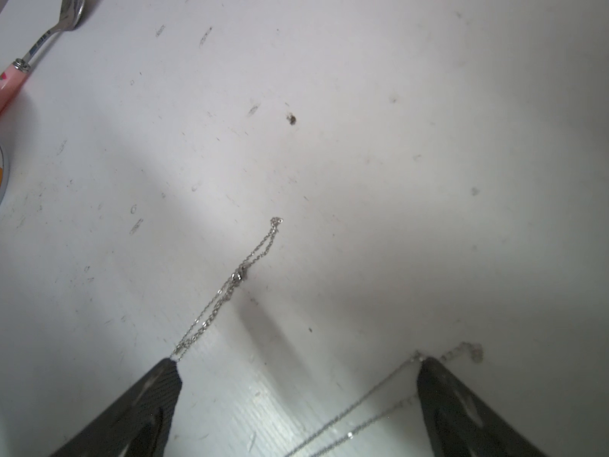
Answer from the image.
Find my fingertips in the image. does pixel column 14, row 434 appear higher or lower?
In the image, pixel column 14, row 434 appears lower than the fingertips.
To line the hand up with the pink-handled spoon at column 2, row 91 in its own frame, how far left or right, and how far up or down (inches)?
The sideways and vertical offset from the gripper's axis to the pink-handled spoon at column 2, row 91 is 9.6 in to the left and 3.4 in up.
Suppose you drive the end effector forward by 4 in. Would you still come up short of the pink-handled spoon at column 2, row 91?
Yep
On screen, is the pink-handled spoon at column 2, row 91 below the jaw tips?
Nope.
